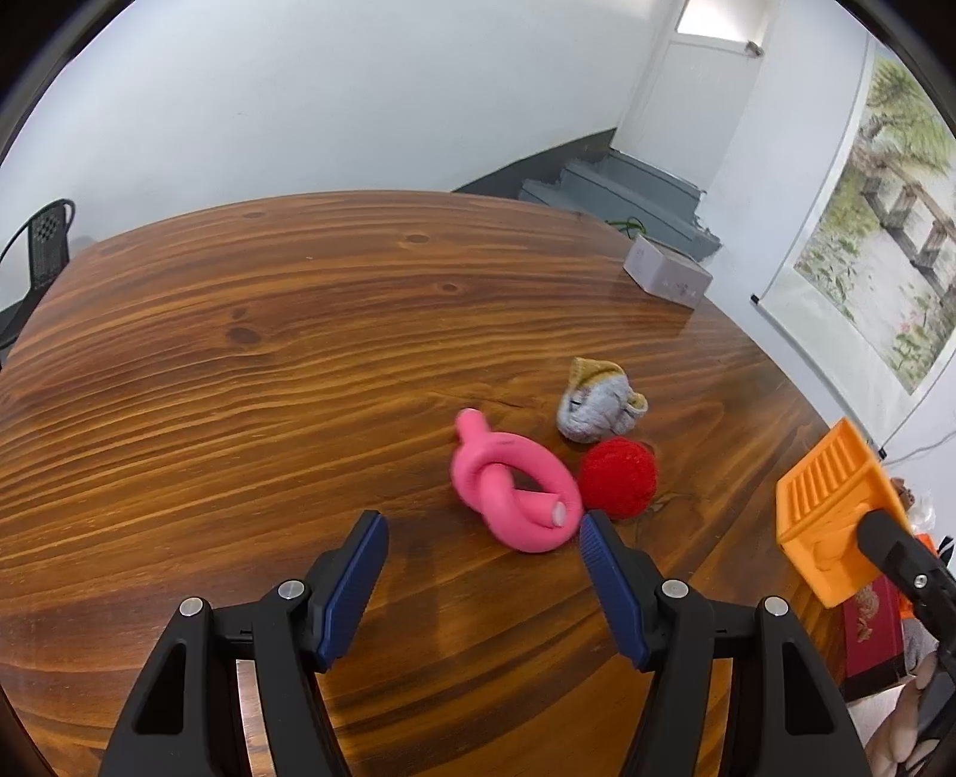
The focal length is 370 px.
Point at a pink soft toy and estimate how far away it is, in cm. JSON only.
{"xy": [532, 522], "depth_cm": 15.4}
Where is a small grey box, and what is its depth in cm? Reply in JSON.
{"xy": [662, 271], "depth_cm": 41.0}
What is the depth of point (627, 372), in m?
0.286
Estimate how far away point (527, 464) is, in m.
0.165
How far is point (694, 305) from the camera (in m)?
0.454
